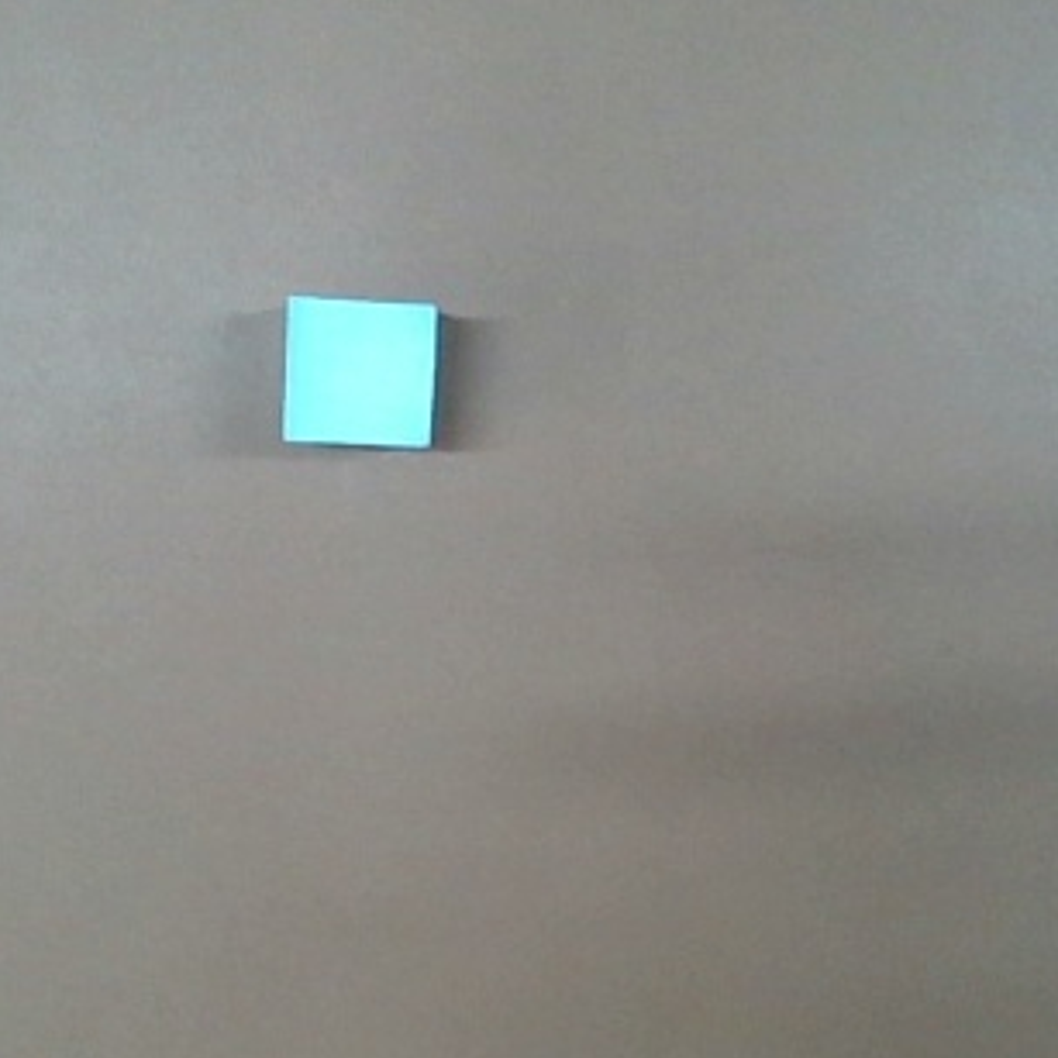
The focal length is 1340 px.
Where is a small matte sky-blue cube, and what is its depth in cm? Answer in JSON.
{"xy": [356, 353], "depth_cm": 55.8}
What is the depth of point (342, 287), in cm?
60.8
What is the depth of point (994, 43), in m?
0.58
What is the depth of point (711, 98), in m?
0.59
